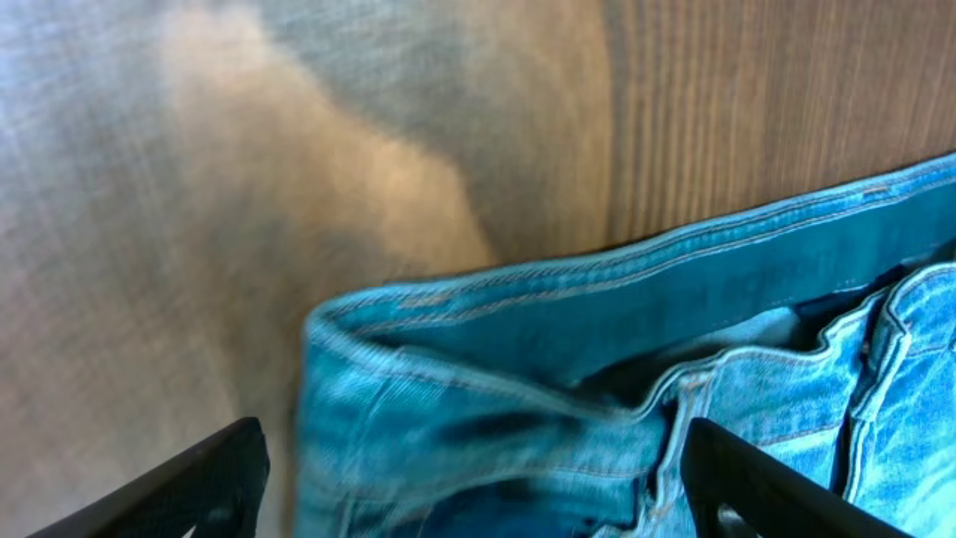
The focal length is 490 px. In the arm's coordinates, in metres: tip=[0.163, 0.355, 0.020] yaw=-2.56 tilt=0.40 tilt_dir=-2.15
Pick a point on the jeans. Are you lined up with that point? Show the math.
Jeans: at (510, 383)
Spot straight below the gripper: (436, 377)
Error right in the picture ≈ 0.020 m
Error up in the picture ≈ -0.005 m
Picture right, in the arm's axes = (cos(yaw), sin(yaw)) = (cos(-2.56), sin(-2.56)) = (-0.836, -0.549)
Picture up, in the arm's axes = (-sin(yaw), cos(yaw)) = (0.549, -0.836)
Move = error right × picture right + error up × picture up = 0.020 × (-0.836, -0.549) + (-0.005) × (0.549, -0.836) = (-0.019, -0.007) m
Goal = tip + move = (0.163, 0.355) + (-0.019, -0.007) = (0.144, 0.348) m
Distance to move = √((-0.019)² + (-0.007)²) = 0.02025 m
Lined up (within 0.02 m)? 0.02025 ≥ 0.02, so no
